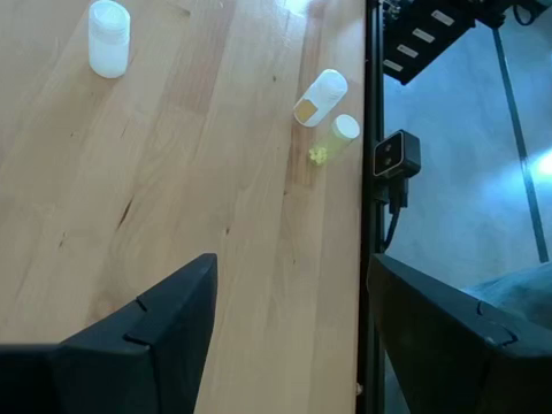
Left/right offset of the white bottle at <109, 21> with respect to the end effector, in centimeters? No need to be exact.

Left by 13 cm

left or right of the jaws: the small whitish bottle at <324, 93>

Right

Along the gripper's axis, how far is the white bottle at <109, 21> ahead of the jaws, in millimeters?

233 mm

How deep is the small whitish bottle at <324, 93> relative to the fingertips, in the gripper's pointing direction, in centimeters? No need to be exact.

30 cm

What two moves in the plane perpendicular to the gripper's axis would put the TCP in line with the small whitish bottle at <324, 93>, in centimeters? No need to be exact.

Right by 6 cm, up by 4 cm

